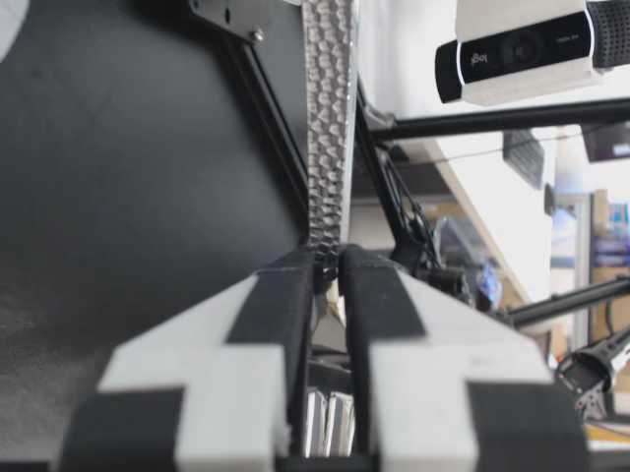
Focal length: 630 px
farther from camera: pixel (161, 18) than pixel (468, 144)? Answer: no
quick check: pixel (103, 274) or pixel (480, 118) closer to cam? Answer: The closer one is pixel (103, 274).
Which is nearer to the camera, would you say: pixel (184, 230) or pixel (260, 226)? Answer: Pixel (184, 230) is nearer.
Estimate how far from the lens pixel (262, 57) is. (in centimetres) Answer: Its depth is about 52.5 centimeters.
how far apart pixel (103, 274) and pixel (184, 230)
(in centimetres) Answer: Roughly 7.9 centimeters.
